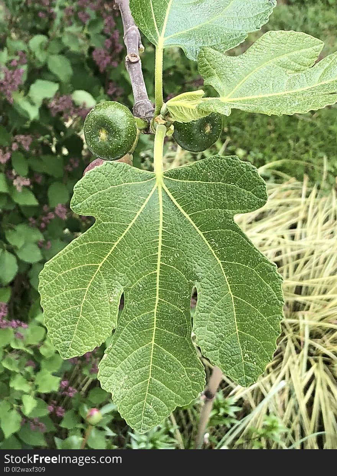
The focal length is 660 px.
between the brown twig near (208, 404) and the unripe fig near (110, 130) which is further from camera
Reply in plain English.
The brown twig is farther.
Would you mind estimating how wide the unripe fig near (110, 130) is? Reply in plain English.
roughly 3.6 centimetres
